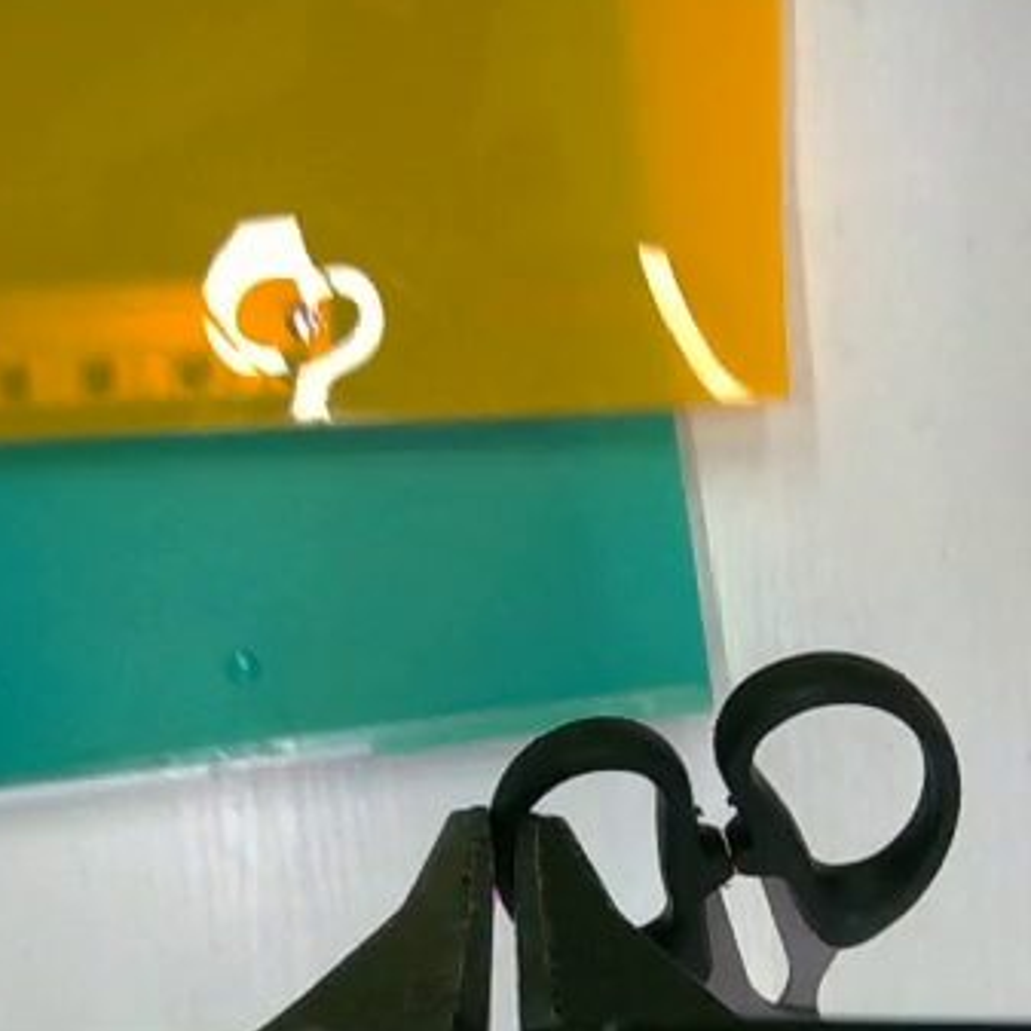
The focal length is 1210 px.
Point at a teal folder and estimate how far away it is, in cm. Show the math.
Location: (102, 631)
Edge pixels: (105, 444), (118, 771)
Span in the image = sqrt((118 - 105)^2 + (771 - 444)^2) = 327 px
Actual span: about 8.2 cm
Distance = focal length * actual span / span in the image = 1210 * 8.2 / 327 = 30.3 cm
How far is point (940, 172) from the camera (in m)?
0.297
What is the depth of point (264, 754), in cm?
30.0
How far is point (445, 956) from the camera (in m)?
0.096
